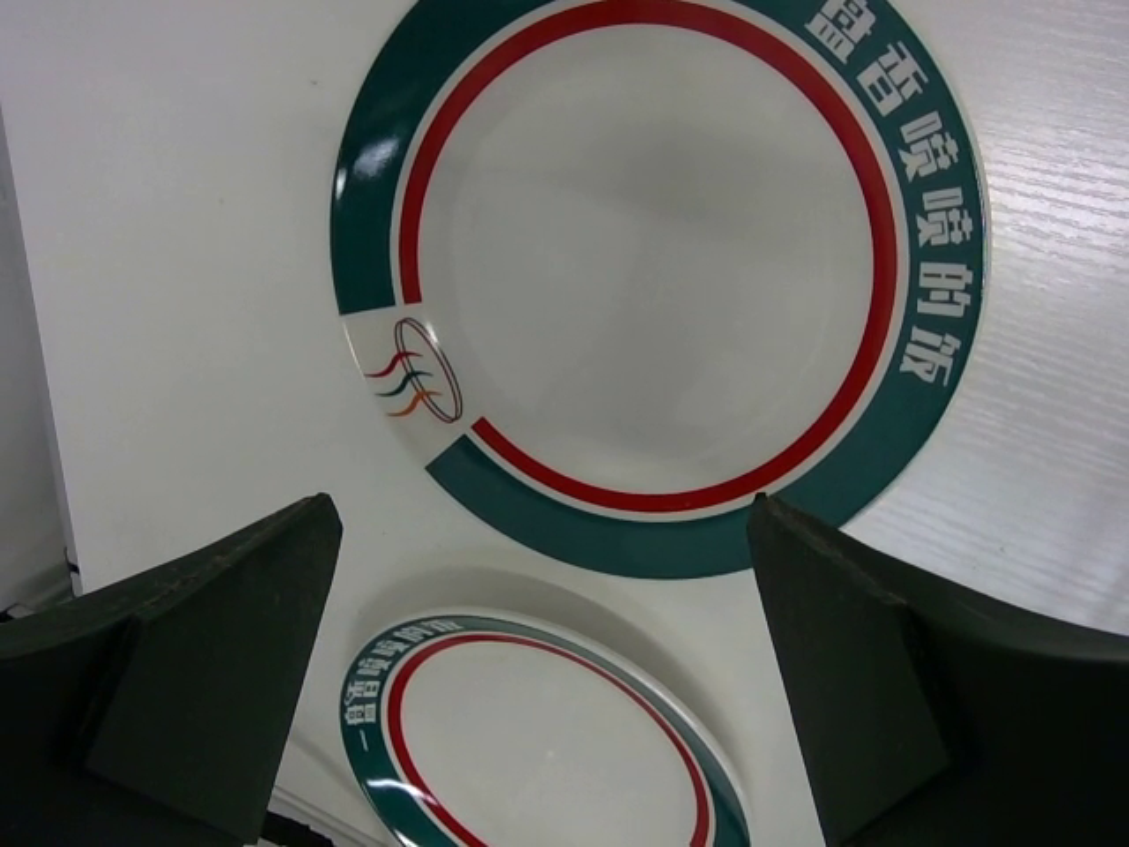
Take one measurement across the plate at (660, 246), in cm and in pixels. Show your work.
Real size ≈ 19.9 cm
Edges: (336, 289), (981, 289)
Size in the image = 981 - 336 = 645 px
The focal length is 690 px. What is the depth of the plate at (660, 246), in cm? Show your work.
Distance = focal length · real size / size in the image = 690 · 19.9 / 645 = 21.3 cm
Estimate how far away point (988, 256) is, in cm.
16.9
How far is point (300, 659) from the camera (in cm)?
12.8
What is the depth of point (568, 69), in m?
0.204
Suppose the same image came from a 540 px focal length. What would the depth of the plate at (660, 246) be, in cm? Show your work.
Distance = focal length · real size / size in the image = 540 · 19.9 / 645 = 16.7 cm
